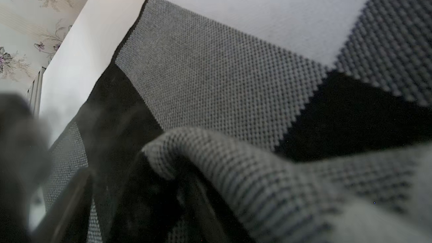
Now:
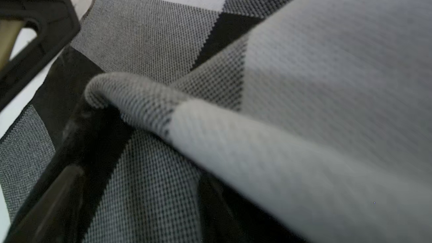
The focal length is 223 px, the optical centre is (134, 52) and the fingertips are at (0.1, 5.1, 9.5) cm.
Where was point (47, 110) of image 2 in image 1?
[86, 140]
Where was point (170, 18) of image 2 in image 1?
[239, 56]
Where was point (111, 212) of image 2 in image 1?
out of view
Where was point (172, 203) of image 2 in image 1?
out of view
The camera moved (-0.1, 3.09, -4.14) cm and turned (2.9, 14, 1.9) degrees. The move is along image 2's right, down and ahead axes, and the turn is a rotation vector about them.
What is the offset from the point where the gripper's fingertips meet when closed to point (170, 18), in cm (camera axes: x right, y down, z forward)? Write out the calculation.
Match in image 1: (239, 56)
Lens distortion: small
Corrected for the turn = (239, 56) rotated by (-2.9, -14, -1.9) degrees = (179, 64)
Disparity in y = 64 − 18 = 46 px
Pixels from centre = 64 − 52 = 12 px
Depth = (focal length × move down − pixels from centre × move ahead) ÷ disparity = (223 × 3.09 − 12 × (-4.14)) ÷ 46 = (689.07 − (-49.68)) ÷ 46 = 738.75 ÷ 46 = 16.1 cm
Right of the camera ≈ 2.6 cm
Down from the camera ≈ -2.3 cm
From the fingertips = (right, down, depth) − fingertips = (2.6, -2.3, 16.1) − (0.1, 5.1, 9.5) = (2.5, -7.4, 6.6) cm
Is that point where the fingertips would close? no
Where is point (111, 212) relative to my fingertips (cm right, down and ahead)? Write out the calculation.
Match in image 1: out of view, so can't triangulate
Estimated depth ≈ 10.9 cm
Right of the camera ≈ -1.1 cm
Down from the camera ≈ 7.3 cm
From the fingertips = (right, down, depth) − fingertips = (-1.1, 7.3, 10.9) − (0.1, 5.1, 9.5) = (-1.2, 2.2, 1.4) cm
Is that point where the fingertips would close? no
